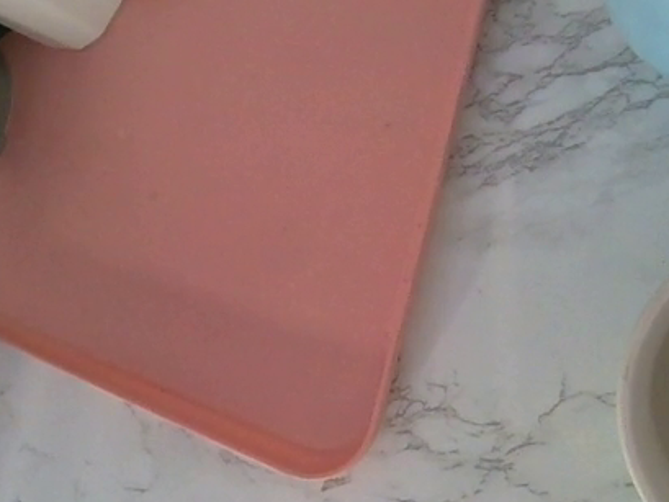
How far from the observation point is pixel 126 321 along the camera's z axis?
33.9 cm

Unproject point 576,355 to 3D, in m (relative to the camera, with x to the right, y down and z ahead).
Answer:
(0.088, 0.039, 0.239)

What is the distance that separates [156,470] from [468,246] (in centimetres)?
19.7

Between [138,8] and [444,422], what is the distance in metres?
0.27

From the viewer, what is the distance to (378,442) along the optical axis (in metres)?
0.27

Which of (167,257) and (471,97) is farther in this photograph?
(167,257)

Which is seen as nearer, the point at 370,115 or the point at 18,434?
the point at 370,115

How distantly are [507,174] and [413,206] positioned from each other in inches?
1.53

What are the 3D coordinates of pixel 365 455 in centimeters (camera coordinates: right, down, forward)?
(1.3, 8.8, 27.2)

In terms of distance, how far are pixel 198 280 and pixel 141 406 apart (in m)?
0.07

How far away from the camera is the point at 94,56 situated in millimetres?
368

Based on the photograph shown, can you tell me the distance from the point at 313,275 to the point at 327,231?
21 mm

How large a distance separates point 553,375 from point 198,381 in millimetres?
166

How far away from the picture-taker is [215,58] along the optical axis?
32.6 cm

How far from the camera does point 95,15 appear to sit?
1.159 ft

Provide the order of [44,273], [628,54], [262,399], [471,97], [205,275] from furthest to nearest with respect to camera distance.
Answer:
1. [44,273]
2. [205,275]
3. [262,399]
4. [471,97]
5. [628,54]

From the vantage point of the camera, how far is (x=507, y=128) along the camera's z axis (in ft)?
0.85

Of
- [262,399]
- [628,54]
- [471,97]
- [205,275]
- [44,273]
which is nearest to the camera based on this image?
[628,54]

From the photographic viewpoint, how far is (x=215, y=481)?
0.31 metres

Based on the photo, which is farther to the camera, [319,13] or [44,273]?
[44,273]

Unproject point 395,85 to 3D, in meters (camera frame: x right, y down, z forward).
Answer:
(0.025, -0.069, 0.280)

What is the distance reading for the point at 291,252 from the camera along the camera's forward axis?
295 mm

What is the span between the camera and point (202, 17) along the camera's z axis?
13.08 inches
